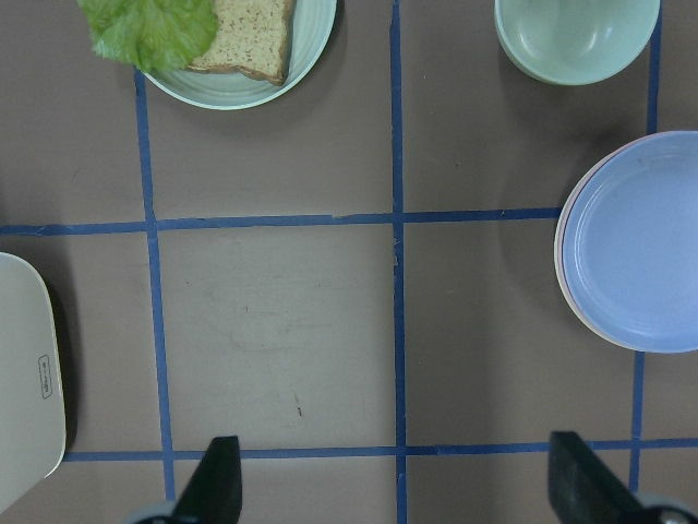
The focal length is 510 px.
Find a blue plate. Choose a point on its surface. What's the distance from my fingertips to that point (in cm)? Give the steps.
Where the fingertips would meet: at (391, 445), depth: about 16.0 cm
Blue plate: at (630, 229), depth: about 48.3 cm
Ahead = object depth - fingertip depth = 48.3 - 16.0 = 32.3 cm
Right of the fingertips: about 25.4 cm
Down from the fingertips: about -9.0 cm
Total distance = sqrt(ahead^2 + right^2 + down^2) = sqrt(32.3^2 + 25.4^2 + (-9.0)^2) = 42.1 cm
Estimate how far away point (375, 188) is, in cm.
49.0
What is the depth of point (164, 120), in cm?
48.4
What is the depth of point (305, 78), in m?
0.477
